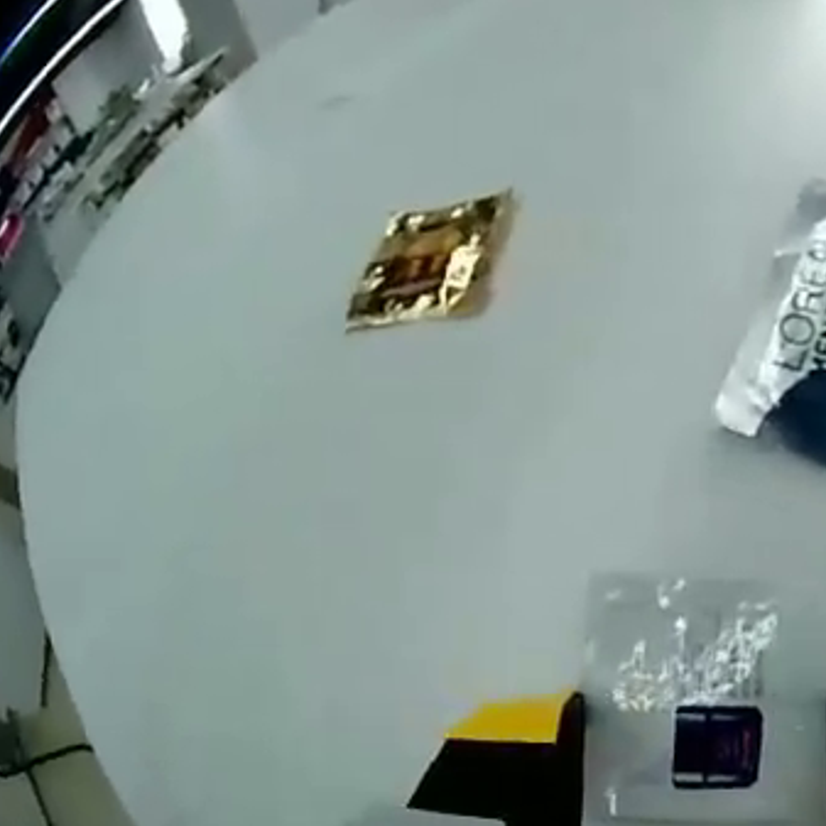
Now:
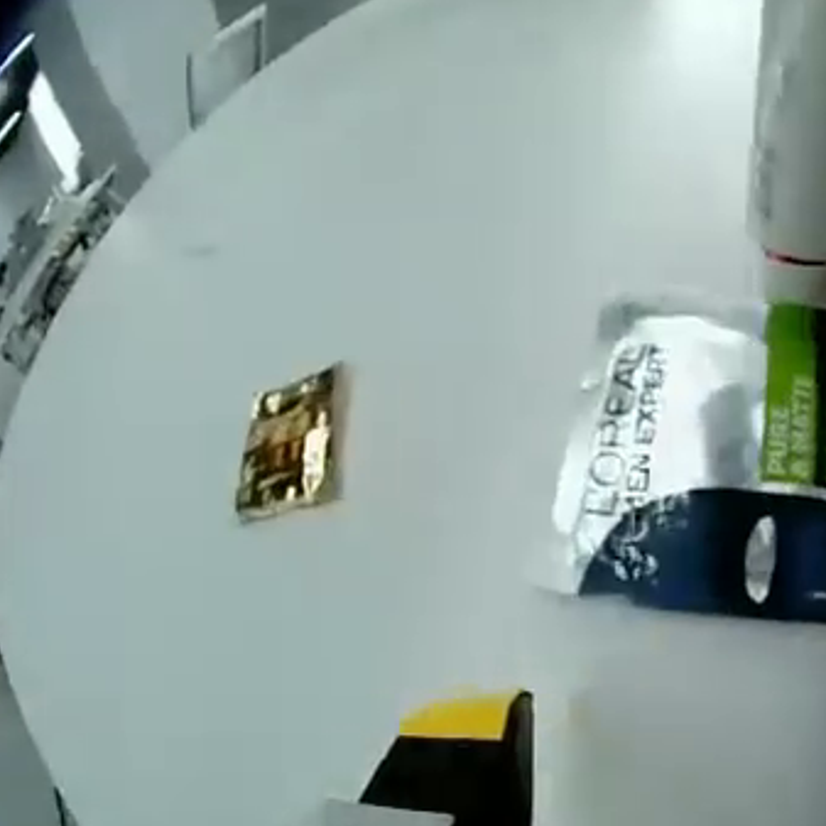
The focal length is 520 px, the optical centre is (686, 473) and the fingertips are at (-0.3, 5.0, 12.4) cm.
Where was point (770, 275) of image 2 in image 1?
out of view
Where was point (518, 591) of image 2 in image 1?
[686, 428]
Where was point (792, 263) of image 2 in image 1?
out of view
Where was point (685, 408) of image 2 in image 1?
out of view
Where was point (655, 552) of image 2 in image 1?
out of view
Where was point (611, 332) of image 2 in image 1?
[809, 213]
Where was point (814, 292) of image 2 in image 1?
out of view
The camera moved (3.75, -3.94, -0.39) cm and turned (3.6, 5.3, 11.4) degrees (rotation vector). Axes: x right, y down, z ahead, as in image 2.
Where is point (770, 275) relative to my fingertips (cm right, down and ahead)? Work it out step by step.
Match in image 1: out of view, so can't triangulate
Estimated depth ~ 17.6 cm
Right of the camera ~ 3.0 cm
Down from the camera ~ -7.1 cm
Offset = (right, down, depth) - fingertips = (3.0, -7.1, 17.6) - (-0.3, 5.0, 12.4) = (3.3, -12.1, 5.2) cm
Between the fingers? no
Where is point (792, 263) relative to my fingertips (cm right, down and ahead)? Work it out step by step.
Match in image 1: out of view, so can't triangulate
Estimated depth ~ 16.5 cm
Right of the camera ~ 3.6 cm
Down from the camera ~ -7.2 cm
Offset = (right, down, depth) - fingertips = (3.6, -7.2, 16.5) - (-0.3, 5.0, 12.4) = (3.9, -12.2, 4.1) cm
Between the fingers? no
